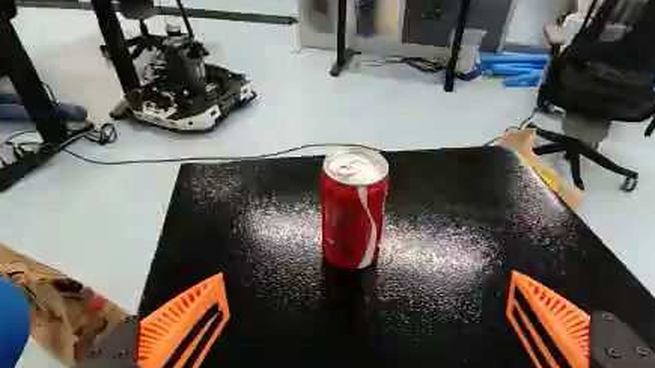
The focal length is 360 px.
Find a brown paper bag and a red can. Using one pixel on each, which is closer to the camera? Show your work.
Brown paper bag: pixel (56, 303), depth: about 89.1 cm
Red can: pixel (353, 210), depth: about 29.6 cm
Comparison: 29.6 < 89.1
Answer: red can
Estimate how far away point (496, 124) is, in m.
2.330
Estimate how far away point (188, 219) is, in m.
0.390
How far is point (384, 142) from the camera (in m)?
2.061
